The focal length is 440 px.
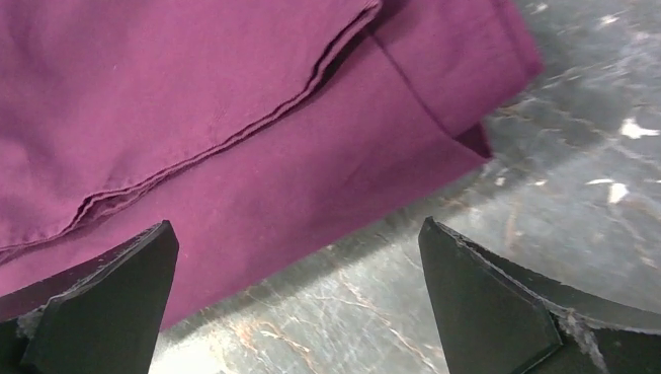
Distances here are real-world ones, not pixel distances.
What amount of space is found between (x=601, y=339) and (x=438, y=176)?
111 mm

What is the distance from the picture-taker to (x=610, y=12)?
18.0 centimetres

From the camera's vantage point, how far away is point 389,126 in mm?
143

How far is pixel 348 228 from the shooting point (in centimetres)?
18.7

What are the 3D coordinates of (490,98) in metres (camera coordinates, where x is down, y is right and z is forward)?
(-0.027, 0.048, 0.136)

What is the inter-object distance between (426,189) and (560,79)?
2.88 inches

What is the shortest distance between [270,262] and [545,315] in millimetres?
134

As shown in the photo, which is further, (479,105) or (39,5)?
(39,5)

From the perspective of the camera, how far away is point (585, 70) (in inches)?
7.18

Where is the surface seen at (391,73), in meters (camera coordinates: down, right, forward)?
(-0.036, 0.019, 0.140)

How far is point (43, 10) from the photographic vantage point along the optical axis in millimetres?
292

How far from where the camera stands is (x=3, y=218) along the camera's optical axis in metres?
0.24

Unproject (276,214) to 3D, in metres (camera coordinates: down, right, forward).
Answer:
(0.011, -0.021, 0.171)

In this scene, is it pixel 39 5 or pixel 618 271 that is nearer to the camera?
pixel 618 271

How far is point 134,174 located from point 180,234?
47 mm

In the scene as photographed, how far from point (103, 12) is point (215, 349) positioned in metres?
0.22

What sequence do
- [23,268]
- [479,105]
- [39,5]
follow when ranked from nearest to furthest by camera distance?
[479,105]
[23,268]
[39,5]

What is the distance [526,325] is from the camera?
0.08 m

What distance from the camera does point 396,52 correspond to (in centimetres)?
13.9

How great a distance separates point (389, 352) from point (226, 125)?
0.13 metres

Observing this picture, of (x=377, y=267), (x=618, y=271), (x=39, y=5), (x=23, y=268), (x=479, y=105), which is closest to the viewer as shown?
(x=479, y=105)

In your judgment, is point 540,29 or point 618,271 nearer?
point 618,271

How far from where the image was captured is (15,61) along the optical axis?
0.923ft
